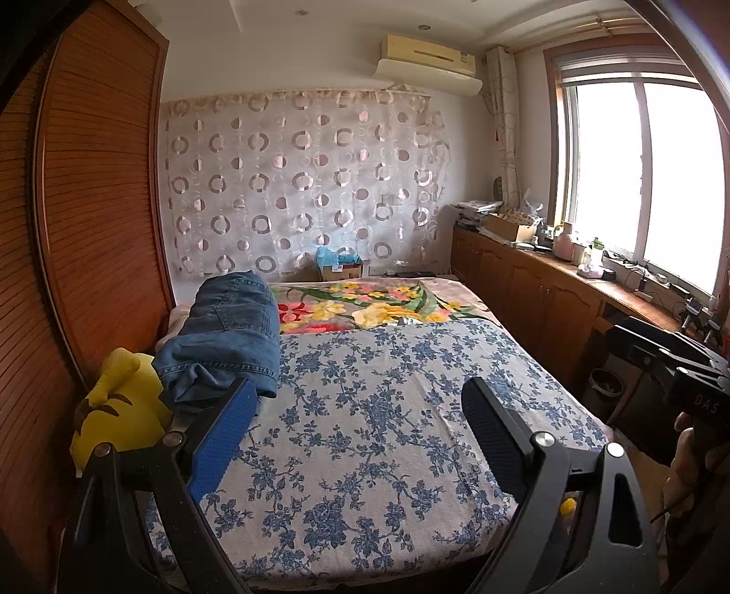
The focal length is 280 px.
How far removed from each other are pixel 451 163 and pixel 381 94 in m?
0.770

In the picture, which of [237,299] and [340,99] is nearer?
[237,299]

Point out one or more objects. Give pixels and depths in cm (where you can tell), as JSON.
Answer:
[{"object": "toy", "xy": [119, 411]}, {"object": "sheet", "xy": [365, 411], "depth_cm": 37.9}, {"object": "curtain", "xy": [297, 183], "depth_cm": 183.6}, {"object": "jeans", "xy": [228, 334], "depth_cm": 36.0}]

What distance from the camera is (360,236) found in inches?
82.08

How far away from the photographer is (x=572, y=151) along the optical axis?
130.7 cm

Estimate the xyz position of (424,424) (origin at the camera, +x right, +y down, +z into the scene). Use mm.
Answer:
(90, 161, 356)

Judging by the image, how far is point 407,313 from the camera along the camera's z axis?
1.227 m

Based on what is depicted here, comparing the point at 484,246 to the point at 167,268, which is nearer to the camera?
the point at 167,268

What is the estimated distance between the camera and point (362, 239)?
209.2 centimetres

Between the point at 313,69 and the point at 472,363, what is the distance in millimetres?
2149

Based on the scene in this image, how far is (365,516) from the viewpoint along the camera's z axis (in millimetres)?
235

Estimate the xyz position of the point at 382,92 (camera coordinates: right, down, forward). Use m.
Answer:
(0.178, -1.585, 1.644)

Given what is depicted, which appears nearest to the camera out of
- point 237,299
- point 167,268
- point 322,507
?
point 322,507

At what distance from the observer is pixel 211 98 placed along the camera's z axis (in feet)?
4.636

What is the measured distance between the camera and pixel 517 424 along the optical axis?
7.6cm

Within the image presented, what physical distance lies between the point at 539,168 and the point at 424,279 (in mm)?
1247

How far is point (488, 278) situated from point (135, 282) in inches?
78.66

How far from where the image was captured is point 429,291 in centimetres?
145.8
